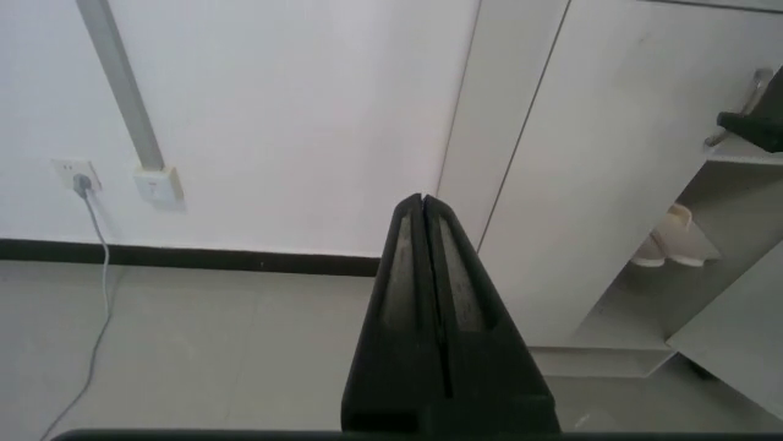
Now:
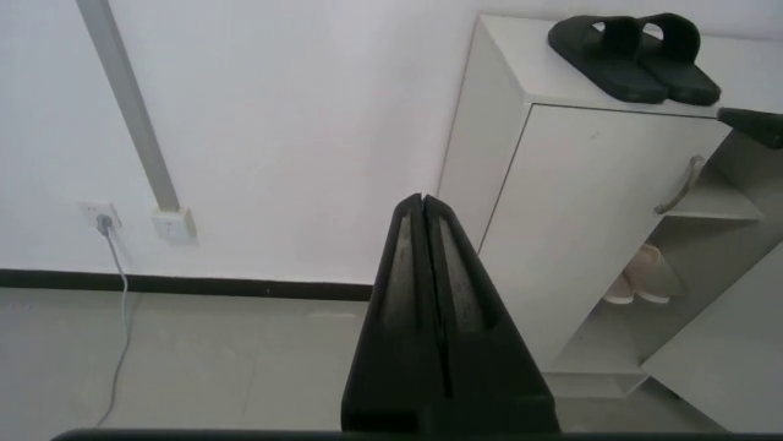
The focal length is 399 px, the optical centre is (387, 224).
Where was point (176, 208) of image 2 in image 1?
[161, 167]
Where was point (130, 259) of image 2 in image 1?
[111, 225]
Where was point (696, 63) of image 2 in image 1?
out of view
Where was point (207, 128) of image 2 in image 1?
[193, 70]
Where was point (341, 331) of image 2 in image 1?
[341, 307]
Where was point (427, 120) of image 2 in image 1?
[437, 63]
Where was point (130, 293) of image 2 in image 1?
[112, 266]
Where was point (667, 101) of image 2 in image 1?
out of view
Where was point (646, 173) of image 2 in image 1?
[699, 91]
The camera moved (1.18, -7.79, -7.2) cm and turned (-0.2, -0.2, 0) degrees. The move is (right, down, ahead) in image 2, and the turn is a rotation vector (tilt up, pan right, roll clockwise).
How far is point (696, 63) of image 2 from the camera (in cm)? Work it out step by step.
In image 1: out of view, so can't triangulate
Estimated depth ≈ 52.0 cm
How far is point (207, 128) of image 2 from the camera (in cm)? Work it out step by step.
In image 1: (193, 70)
Lens distortion: small
Corrected for the turn = (193, 70) rotated by (0.2, 0.2, 0) degrees = (194, 69)
Disparity in y = 69 - 128 = -59 px
Pixels from centre = 69 - 224 = -155 px
Depth = (focal length × move down - pixels from centre × move ahead) / disparity = (399 × (-7.79) - (-155) × (-7.2)) / (-59) = (-3108.21 - 1116) / (-59) = -4224.21 / (-59) = 71.6 cm
